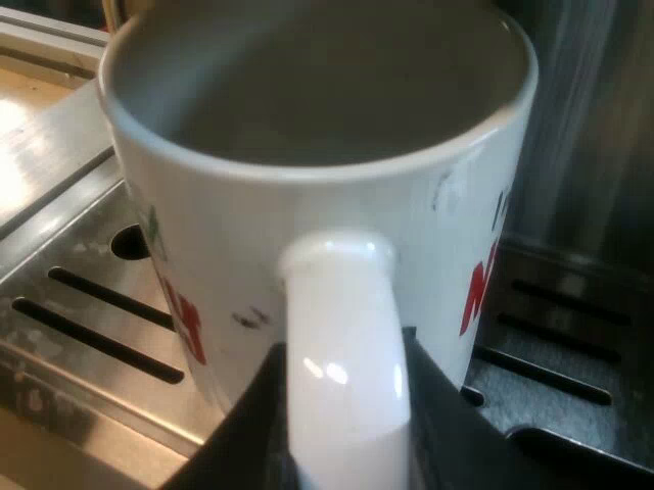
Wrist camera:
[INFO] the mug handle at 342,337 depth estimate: 0.091 m
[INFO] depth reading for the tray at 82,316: 0.203 m
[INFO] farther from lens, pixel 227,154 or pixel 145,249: Pixel 145,249
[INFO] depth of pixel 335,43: 0.168 m
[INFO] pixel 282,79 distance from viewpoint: 0.171 m
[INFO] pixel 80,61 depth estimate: 0.405 m
